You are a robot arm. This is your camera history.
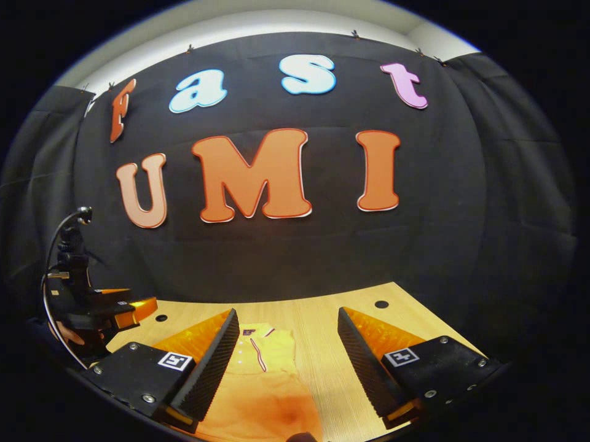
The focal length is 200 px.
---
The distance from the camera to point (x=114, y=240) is 21 in.
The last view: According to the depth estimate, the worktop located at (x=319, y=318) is 20 in from the camera.
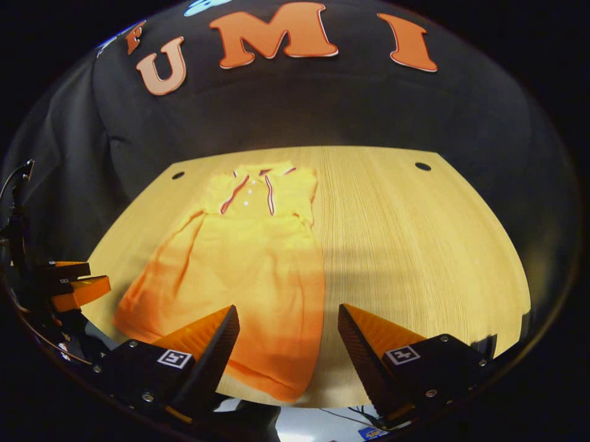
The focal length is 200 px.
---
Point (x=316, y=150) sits 22 in from the camera.
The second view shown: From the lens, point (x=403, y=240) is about 10 in away.
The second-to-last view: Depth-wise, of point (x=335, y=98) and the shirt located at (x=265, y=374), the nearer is the shirt located at (x=265, y=374).
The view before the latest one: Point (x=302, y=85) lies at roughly 20 in from the camera.
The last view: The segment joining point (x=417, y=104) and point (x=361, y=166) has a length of 13 in.
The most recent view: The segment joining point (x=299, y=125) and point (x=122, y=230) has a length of 23 in.
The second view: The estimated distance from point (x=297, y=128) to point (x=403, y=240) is 19 in.
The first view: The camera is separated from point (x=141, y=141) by 19 in.
